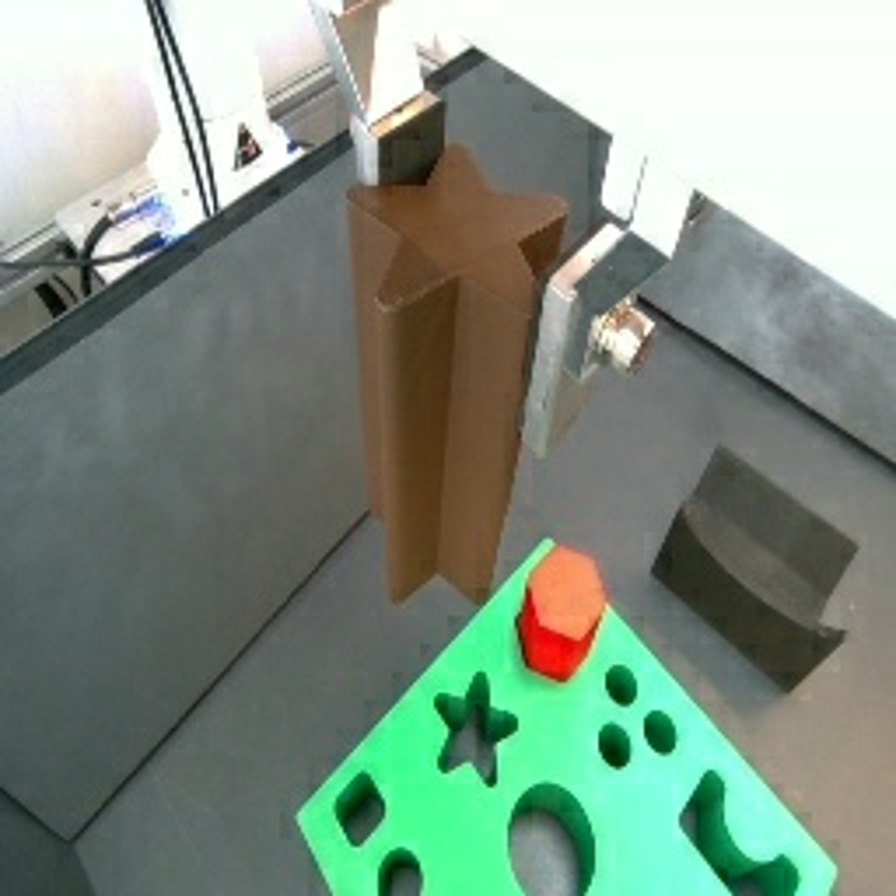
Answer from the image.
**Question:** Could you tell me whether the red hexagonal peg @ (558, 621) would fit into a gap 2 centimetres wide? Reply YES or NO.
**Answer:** NO

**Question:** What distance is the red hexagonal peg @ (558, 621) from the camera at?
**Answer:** 34.0 centimetres.

